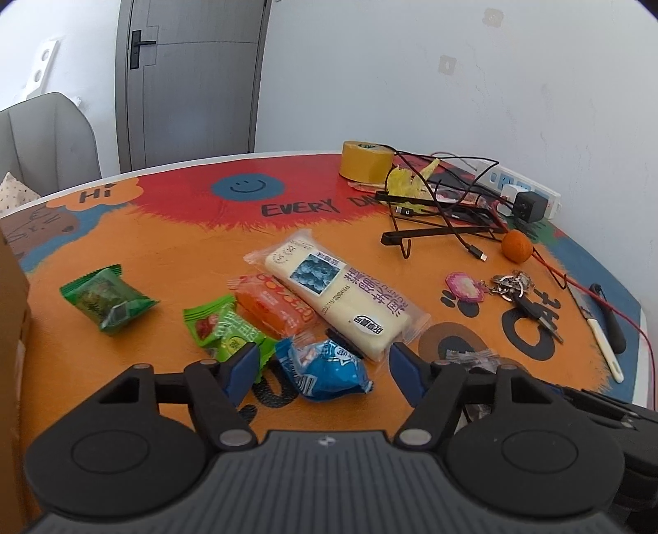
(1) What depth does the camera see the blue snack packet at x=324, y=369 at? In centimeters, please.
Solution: 15.2
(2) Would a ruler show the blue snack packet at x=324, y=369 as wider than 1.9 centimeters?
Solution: yes
